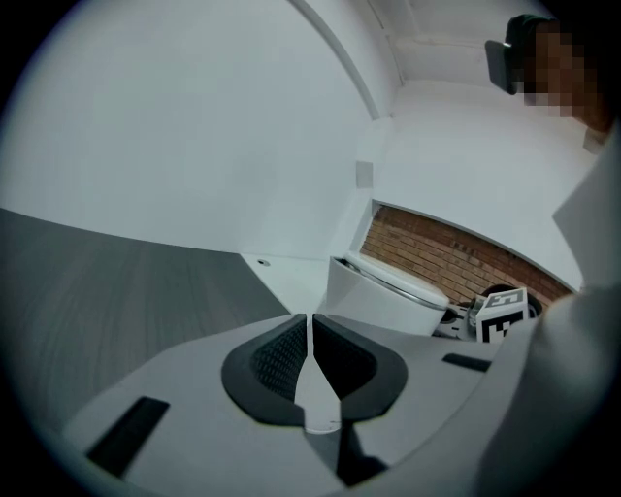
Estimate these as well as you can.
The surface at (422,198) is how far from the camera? ~90.5 cm
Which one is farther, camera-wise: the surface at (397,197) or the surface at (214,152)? the surface at (397,197)
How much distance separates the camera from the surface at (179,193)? ~39.9 cm
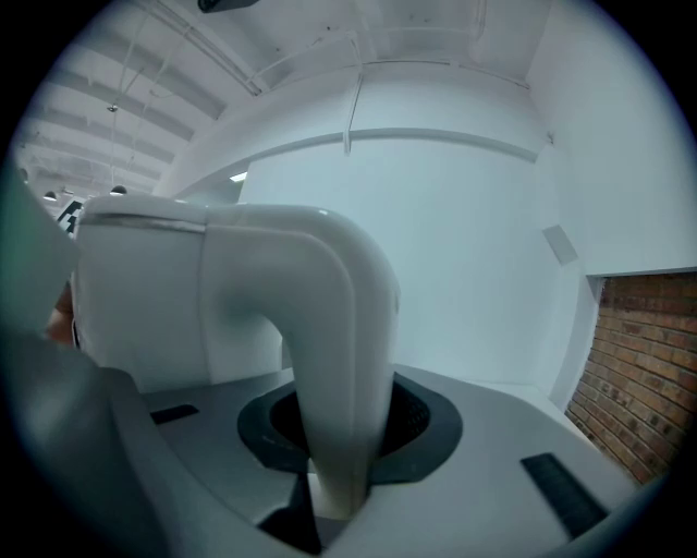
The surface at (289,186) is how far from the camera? ~103.7 cm
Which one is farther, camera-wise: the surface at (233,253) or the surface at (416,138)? the surface at (416,138)
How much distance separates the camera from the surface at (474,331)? ~69.1 cm
